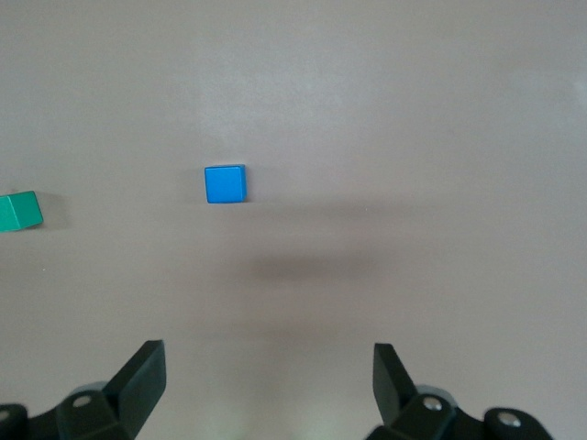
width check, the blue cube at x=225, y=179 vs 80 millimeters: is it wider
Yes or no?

no

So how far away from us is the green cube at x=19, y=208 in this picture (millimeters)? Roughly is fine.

Roughly 505 millimeters from the viewpoint.

